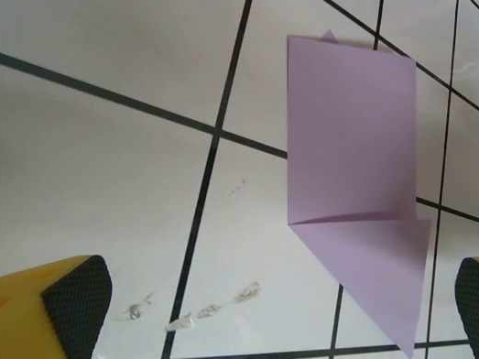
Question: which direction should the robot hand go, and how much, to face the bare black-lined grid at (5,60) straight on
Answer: left by 94 millimetres, up by 43 millimetres

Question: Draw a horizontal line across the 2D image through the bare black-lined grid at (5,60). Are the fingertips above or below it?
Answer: below

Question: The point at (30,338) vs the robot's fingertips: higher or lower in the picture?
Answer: lower

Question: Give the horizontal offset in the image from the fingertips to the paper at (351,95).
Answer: right by 44 millimetres

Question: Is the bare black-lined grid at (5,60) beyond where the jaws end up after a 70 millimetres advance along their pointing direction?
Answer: nope

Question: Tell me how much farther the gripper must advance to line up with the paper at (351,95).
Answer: 147 millimetres

